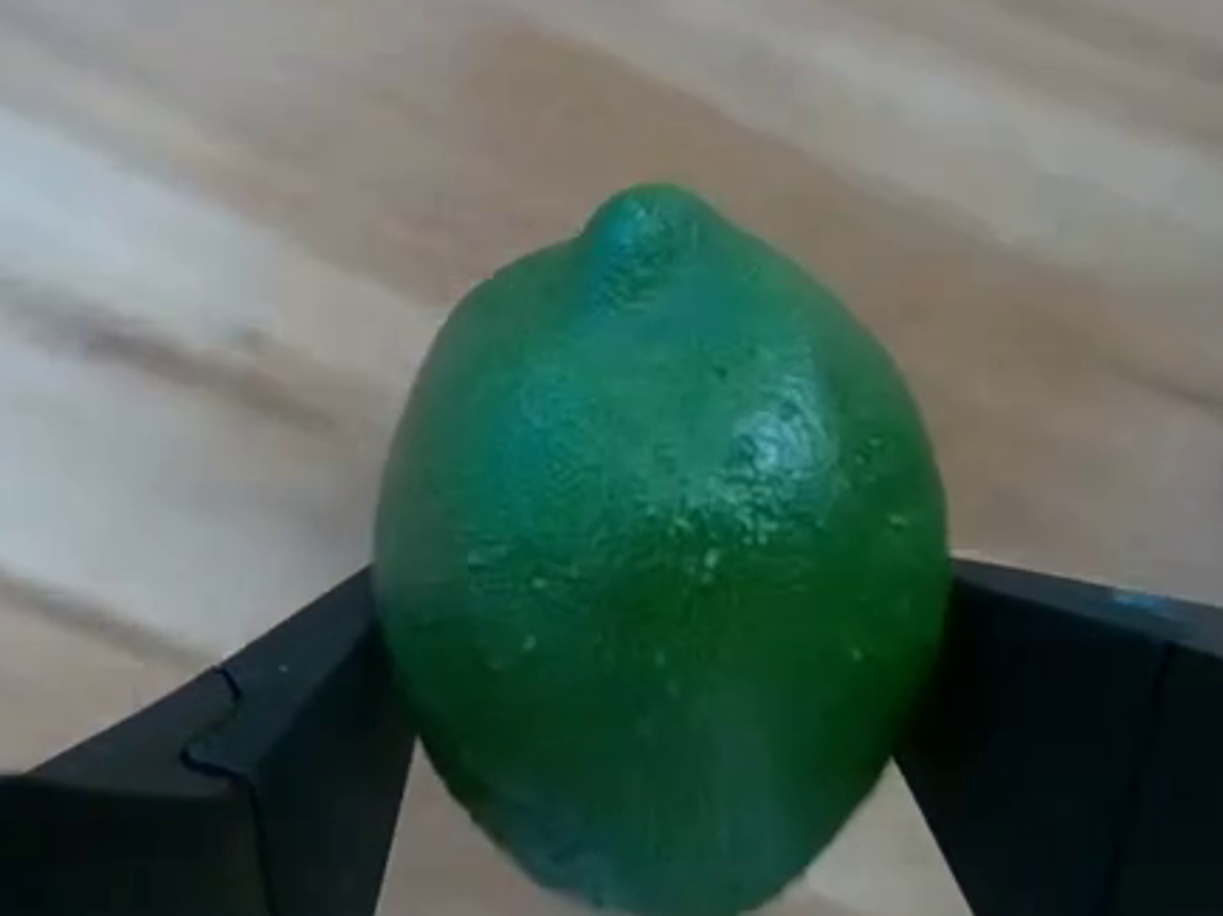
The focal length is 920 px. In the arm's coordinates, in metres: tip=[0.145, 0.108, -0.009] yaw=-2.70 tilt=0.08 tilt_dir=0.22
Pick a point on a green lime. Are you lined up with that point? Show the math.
Green lime: at (660, 545)
Spot straight below the gripper: (643, 583)
Gap right in the image ≈ 0.000 m
Gap up in the image ≈ 0.022 m
Image right, in the arm's axes = (cos(yaw), sin(yaw)) = (cos(-2.70), sin(-2.70)) = (-0.904, -0.427)
Image up, in the arm's axes = (-sin(yaw), cos(yaw)) = (0.427, -0.904)
Move = gap right * image right + gap up * image up = 0.000 * (-0.904, -0.427) + 0.022 * (0.427, -0.904) = (0.009, -0.020) m
New position = tip + move = (0.145, 0.108) + (0.009, -0.020) = (0.154, 0.088) m
Length of the move = sqrt(0.009^2 + (-0.020)^2) = 0.022 m
Lined up (within 0.02 m)? 0.022 >= 0.02, so no
